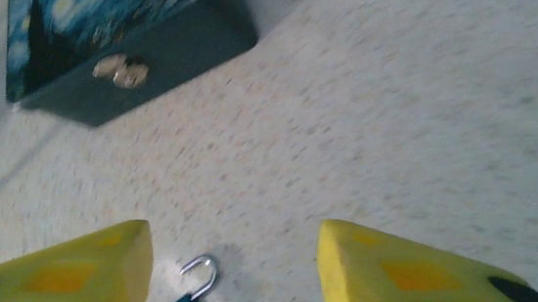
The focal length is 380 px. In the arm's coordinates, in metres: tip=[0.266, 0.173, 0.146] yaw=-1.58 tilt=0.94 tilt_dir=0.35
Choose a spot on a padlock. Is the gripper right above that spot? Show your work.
Padlock: at (190, 301)
Going straight down, the gripper lands at: (345, 248)
Offset right in the image: about -0.095 m
Offset up in the image: about -0.029 m
Image right, in the arm's axes = (cos(yaw), sin(yaw)) = (cos(-1.58), sin(-1.58)) = (-0.009, -1.000)
Image up, in the arm's axes = (-sin(yaw), cos(yaw)) = (1.000, -0.009)
Move = offset right * image right + offset up * image up = -0.095 * (-0.009, -1.000) + (-0.029) * (1.000, -0.009) = (-0.028, 0.095) m
Target = tip + move = (0.266, 0.173) + (-0.028, 0.095) = (0.238, 0.268) m
Length of the move = sqrt((-0.028)^2 + 0.095^2) = 0.099 m
Lined up (within 0.02 m)? 0.099 >= 0.02, so no
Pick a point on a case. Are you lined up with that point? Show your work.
Case: at (114, 38)
Going straight down, the gripper lands at: (345, 248)
Offset right in the image: about -0.109 m
Offset up in the image: about 0.120 m
Image right, in the arm's axes = (cos(yaw), sin(yaw)) = (cos(-1.58), sin(-1.58)) = (-0.009, -1.000)
Image up, in the arm's axes = (-sin(yaw), cos(yaw)) = (1.000, -0.009)
Move = offset right * image right + offset up * image up = -0.109 * (-0.009, -1.000) + 0.120 * (1.000, -0.009) = (0.121, 0.108) m
Target = tip + move = (0.266, 0.173) + (0.121, 0.108) = (0.387, 0.281) m
Length of the move = sqrt(0.121^2 + 0.108^2) = 0.162 m
Lined up (within 0.02 m)? 0.162 >= 0.02, so no
